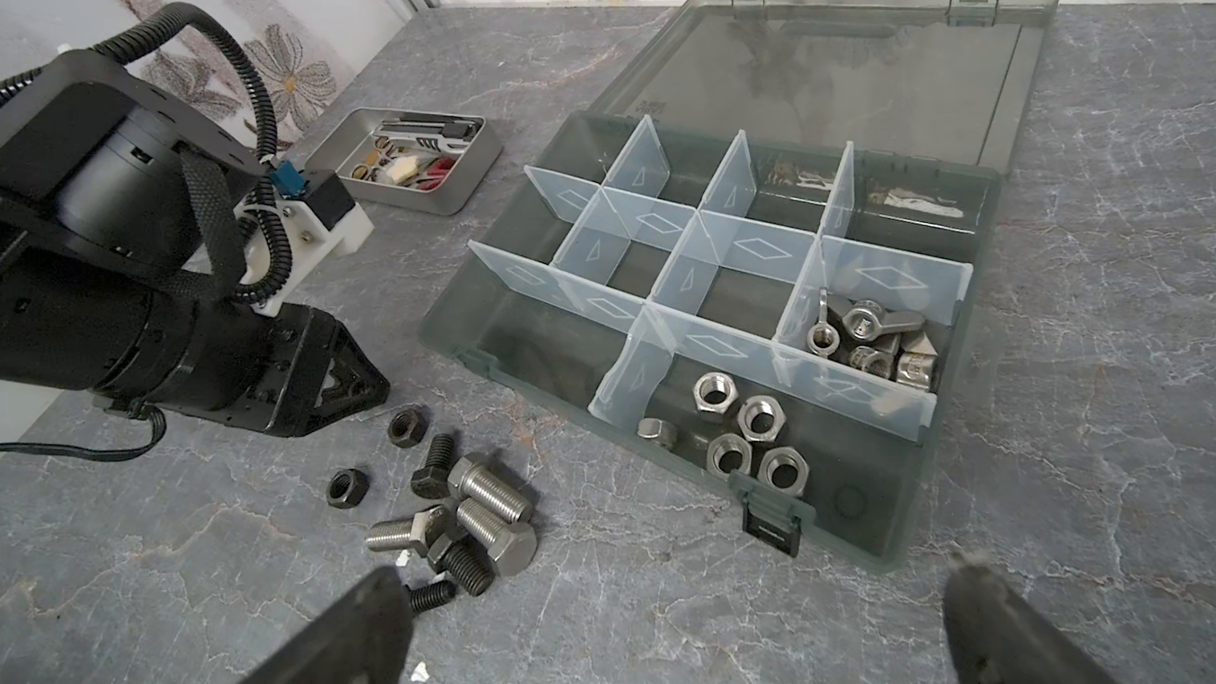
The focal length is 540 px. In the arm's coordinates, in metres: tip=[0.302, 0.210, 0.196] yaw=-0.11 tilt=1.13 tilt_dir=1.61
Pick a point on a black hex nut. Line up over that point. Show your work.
Black hex nut: at (347, 485)
Spot straight below the gripper: (799, 682)
Gap right in the picture ≈ -0.278 m
Gap up in the picture ≈ 0.101 m
Picture right, in the arm's axes = (cos(yaw), sin(yaw)) = (cos(-0.11), sin(-0.11)) = (0.994, -0.110)
Picture up, in the arm's axes = (-sin(yaw), cos(yaw)) = (0.110, 0.994)
Move = gap right * picture right + gap up * picture up = -0.278 * (0.994, -0.110) + 0.101 * (0.110, 0.994) = (-0.265, 0.131) m
New position = tip + move = (0.302, 0.210) + (-0.265, 0.131) = (0.037, 0.341) m
Distance to move = sqrt((-0.265)^2 + 0.131^2) = 0.296 m
Lined up to begin with (within 0.02 m)? 0.296 >= 0.02, so no
